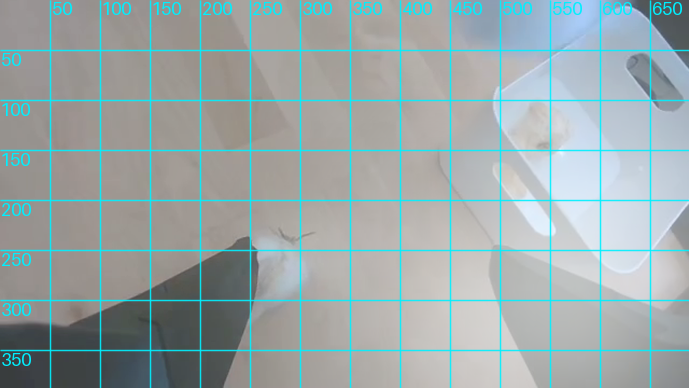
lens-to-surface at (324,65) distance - 11 inches
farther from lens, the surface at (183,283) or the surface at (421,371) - The surface at (421,371)
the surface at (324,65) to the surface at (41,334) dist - 11 inches
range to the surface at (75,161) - 8 inches
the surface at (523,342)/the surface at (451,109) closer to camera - The surface at (523,342)
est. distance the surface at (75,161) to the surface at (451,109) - 11 inches
